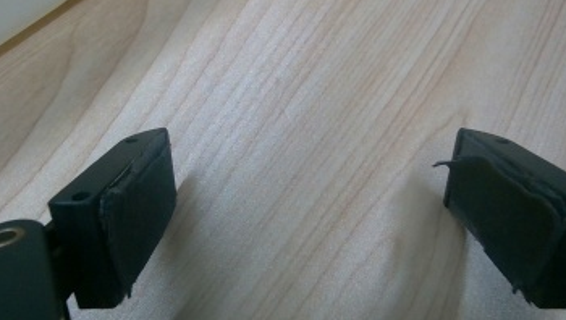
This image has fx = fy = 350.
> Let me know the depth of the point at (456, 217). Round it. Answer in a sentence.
The point at (456, 217) has a depth from the camera of 10 centimeters.
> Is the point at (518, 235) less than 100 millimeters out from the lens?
Yes
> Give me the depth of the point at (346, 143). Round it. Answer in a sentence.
Looking through the camera, the point at (346, 143) is about 11 centimeters away.
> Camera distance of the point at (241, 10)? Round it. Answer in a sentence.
The distance between the lens and the point at (241, 10) is 13 centimeters.
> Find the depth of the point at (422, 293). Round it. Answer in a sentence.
In camera coordinates, the point at (422, 293) has a depth of 9 centimeters.
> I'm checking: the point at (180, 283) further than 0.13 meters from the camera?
No
